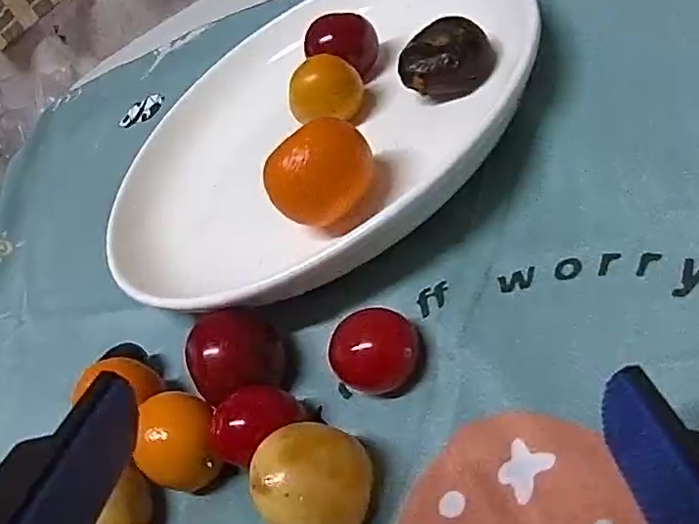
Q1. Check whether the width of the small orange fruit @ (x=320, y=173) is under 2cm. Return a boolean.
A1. false

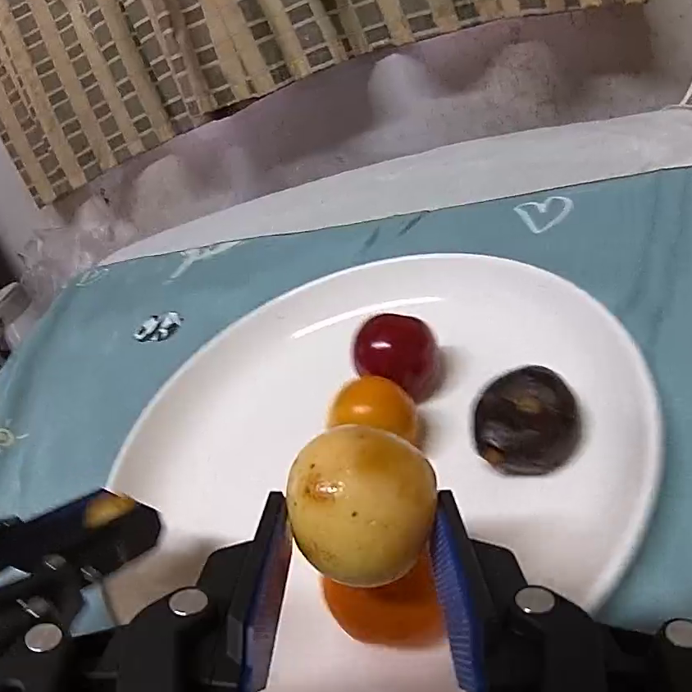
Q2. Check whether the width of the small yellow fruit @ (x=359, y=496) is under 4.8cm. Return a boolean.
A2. true

